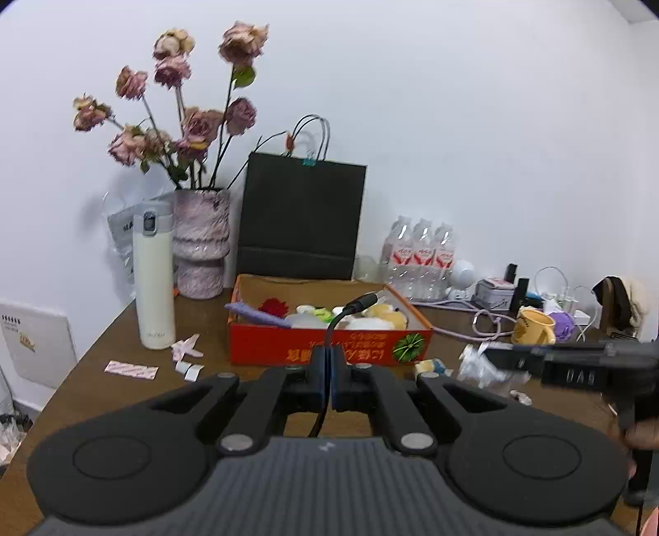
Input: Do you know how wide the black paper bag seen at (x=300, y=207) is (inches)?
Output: 9.7 in.
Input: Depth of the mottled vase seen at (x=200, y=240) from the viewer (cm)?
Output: 59.9 cm.
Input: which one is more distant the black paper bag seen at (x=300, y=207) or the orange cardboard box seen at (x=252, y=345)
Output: The black paper bag.
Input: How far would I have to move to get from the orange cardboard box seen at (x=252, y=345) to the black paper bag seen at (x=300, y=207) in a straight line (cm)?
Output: 32.1 cm.
